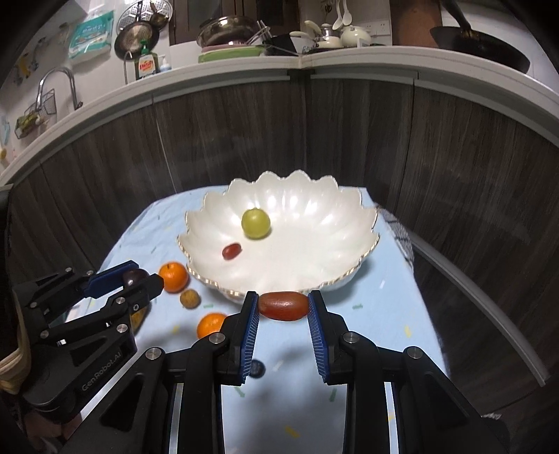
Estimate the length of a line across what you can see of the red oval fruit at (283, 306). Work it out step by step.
Physical size: about 1.6 cm
Endpoints: (283, 291), (283, 320)
Size in the image = 320 - 291 = 29 px
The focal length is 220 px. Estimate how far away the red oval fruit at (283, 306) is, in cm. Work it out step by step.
Depth = focal length * physical size / size in the image = 220 * 1.6 / 29 = 12.1 cm
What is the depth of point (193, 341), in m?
0.224
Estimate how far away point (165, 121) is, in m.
0.434
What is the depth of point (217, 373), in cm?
6.3
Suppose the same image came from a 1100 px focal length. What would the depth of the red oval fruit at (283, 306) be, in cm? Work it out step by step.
Depth = focal length * physical size / size in the image = 1100 * 1.6 / 29 = 60.7 cm
